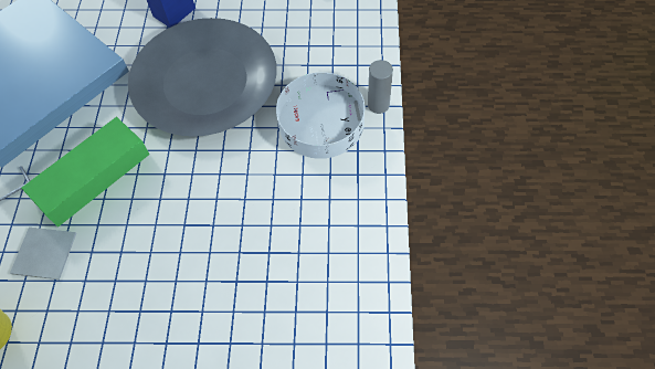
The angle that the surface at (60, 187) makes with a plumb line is 90 degrees.
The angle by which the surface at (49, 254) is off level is 0 degrees.
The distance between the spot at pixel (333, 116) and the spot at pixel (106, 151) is 287 millimetres.
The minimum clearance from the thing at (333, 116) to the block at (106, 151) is 169 millimetres.
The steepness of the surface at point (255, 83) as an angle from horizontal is 21 degrees.
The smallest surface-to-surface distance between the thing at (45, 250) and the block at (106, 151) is 5 millimetres.
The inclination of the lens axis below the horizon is 63 degrees.
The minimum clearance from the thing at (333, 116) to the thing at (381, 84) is 9 millimetres.
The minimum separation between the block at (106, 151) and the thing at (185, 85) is 24 millimetres.
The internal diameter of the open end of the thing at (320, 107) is 112 millimetres.
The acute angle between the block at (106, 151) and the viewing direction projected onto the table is 48 degrees.
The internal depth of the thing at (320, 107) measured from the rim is 27 millimetres.
